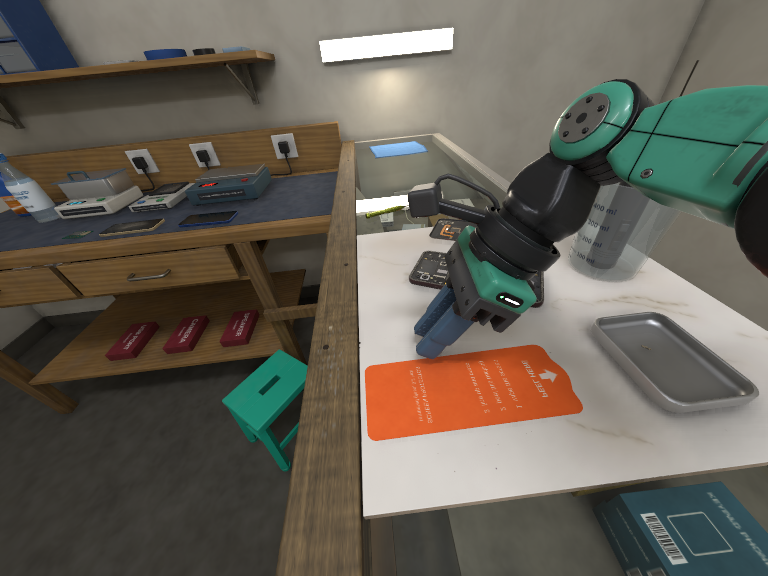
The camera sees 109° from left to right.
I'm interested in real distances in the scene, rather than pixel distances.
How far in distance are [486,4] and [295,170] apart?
887mm

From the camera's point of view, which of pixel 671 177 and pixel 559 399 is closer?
pixel 671 177

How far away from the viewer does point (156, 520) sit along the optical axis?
845 mm

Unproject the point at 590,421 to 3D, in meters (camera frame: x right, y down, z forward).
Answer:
(0.154, 0.099, 0.205)

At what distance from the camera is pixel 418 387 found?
0.778ft

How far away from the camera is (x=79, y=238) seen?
0.78 meters

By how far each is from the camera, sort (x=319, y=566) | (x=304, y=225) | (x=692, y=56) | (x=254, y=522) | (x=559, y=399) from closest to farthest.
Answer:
(x=319, y=566) → (x=559, y=399) → (x=304, y=225) → (x=254, y=522) → (x=692, y=56)

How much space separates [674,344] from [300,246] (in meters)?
1.41

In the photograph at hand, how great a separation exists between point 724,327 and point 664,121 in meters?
0.27

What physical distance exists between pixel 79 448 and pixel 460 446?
1.55m

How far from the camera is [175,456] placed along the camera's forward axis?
3.244 feet

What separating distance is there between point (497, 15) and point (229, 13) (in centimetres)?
90.6

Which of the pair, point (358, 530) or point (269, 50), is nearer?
point (358, 530)

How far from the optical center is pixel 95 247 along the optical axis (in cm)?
72.7

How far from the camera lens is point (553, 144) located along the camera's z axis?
0.507 feet

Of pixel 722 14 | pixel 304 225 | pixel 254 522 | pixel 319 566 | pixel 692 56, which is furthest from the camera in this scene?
pixel 692 56

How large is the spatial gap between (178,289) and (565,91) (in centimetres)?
200.4

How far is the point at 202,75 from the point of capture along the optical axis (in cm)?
99.1

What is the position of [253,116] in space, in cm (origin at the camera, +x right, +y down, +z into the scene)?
(-51.1, -67.2, 107.9)

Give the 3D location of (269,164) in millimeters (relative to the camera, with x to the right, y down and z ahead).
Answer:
(-464, -500, 1116)

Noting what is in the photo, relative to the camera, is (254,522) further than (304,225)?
Yes

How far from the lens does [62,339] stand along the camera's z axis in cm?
152.5

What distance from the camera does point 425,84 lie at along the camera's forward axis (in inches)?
41.91
